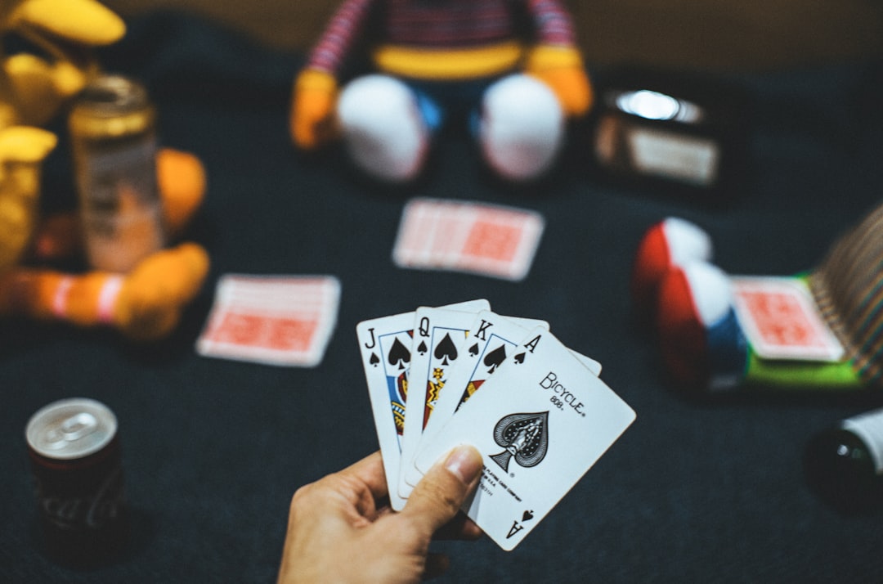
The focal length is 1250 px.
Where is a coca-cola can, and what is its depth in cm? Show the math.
Pixel: (78, 481)
Opposite edges: (67, 399), (90, 563)
Apparent size = √((90 − 67)² + (563 − 399)²) = 166 px
Real size ≈ 10.2 cm
Distance = focal length × real size / apparent size = 1250 × 10.2 / 166 = 76.8 cm
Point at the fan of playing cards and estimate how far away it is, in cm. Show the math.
Pixel: (488, 408)
Opposite edges: (359, 342), (594, 461)
Apparent size = √((594 − 359)² + (461 − 342)²) = 263 px
Real size ≈ 14.2 cm
Distance = focal length × real size / apparent size = 1250 × 14.2 / 263 = 67.5 cm
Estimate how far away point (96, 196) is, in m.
0.99
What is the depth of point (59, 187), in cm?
112.2
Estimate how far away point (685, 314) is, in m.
0.93
